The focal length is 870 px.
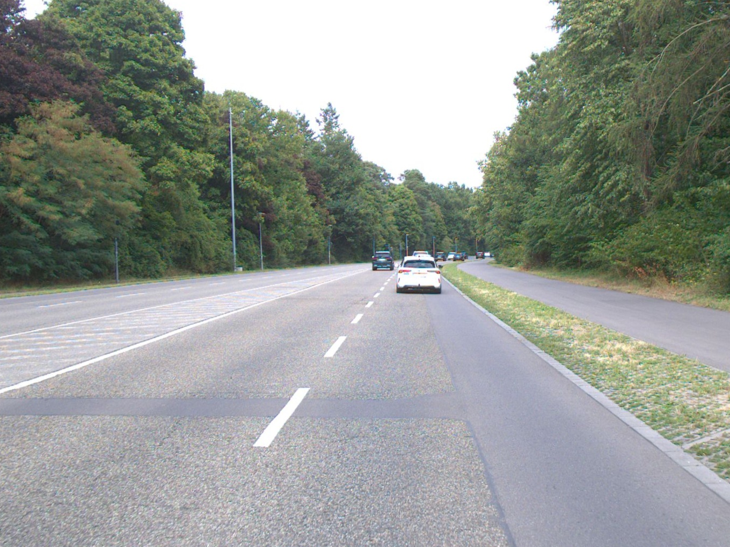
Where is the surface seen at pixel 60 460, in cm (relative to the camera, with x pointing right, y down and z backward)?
(-225, 132, -661)

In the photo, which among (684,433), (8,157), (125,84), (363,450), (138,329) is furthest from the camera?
(125,84)

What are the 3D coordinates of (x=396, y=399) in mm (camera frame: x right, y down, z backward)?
(344, 1294, -9381)

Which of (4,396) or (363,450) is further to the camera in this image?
(4,396)

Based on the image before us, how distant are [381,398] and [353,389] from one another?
2.58 ft

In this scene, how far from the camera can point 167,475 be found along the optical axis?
617cm

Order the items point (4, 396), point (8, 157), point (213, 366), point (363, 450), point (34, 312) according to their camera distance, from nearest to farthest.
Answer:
point (363, 450), point (4, 396), point (213, 366), point (34, 312), point (8, 157)

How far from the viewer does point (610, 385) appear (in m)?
10.3

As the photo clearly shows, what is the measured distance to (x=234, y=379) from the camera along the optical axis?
10738mm

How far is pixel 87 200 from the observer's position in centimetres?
4752

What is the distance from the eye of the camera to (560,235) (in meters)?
49.9

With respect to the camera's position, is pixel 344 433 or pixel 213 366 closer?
pixel 344 433

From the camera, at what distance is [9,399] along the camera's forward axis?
30.7 ft

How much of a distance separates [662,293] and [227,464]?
80.8ft

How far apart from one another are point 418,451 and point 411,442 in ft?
1.23

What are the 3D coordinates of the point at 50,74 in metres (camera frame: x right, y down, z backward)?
(-15.76, -9.54, -44.38)

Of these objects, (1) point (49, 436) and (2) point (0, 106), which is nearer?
(1) point (49, 436)

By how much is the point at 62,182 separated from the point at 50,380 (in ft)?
119

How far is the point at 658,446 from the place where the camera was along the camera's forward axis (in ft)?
22.8

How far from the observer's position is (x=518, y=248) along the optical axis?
76.5 m

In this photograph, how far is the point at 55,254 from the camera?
44172 mm

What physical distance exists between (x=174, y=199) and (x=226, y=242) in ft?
48.1

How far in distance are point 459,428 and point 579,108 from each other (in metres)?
34.9
